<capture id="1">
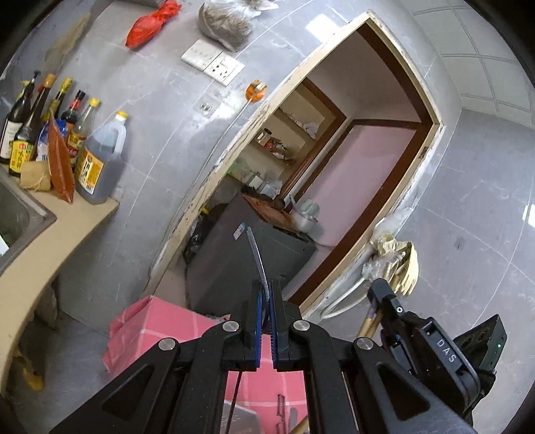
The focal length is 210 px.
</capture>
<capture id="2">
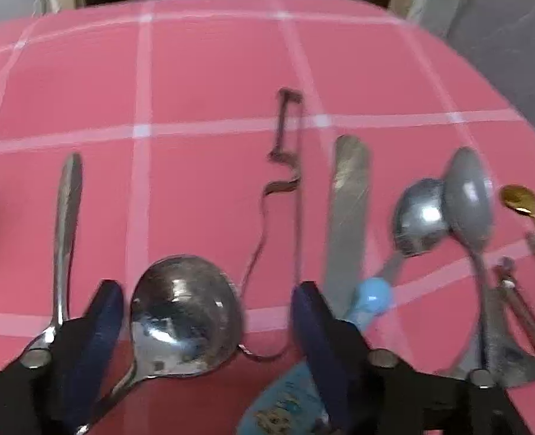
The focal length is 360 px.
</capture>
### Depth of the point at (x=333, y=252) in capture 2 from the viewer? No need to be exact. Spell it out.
sixteen centimetres

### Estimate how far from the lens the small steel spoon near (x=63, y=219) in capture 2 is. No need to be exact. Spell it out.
fifteen centimetres

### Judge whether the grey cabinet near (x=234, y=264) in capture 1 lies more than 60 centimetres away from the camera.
yes

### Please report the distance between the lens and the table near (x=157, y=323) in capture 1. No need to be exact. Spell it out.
thirty-two centimetres

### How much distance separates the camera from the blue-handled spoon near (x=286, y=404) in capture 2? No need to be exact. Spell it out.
eleven centimetres

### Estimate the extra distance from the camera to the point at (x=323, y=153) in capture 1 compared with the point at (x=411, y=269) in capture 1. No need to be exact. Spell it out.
one hundred seventeen centimetres

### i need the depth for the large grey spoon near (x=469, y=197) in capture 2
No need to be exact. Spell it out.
sixteen centimetres

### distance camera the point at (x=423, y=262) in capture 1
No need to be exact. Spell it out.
seventy-one centimetres

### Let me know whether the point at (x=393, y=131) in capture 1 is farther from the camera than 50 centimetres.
yes

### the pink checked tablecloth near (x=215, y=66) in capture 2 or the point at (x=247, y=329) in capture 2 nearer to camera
the point at (x=247, y=329) in capture 2

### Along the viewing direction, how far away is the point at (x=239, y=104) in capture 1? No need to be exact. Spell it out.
fifty centimetres

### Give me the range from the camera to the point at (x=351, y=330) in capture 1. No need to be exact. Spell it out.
eighty-four centimetres

